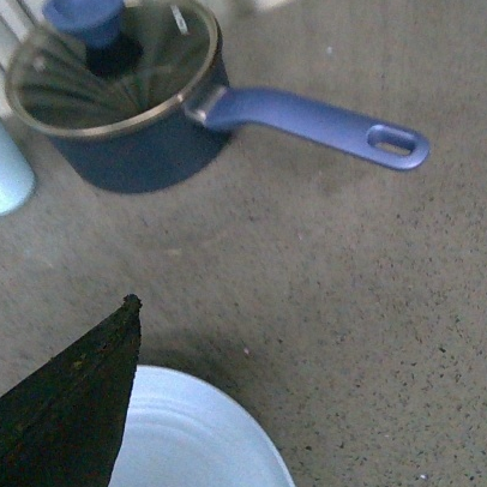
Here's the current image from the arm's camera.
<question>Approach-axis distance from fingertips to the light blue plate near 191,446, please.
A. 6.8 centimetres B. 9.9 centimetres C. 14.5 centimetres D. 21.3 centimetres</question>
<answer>B</answer>
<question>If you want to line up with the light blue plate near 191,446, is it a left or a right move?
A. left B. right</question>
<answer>A</answer>
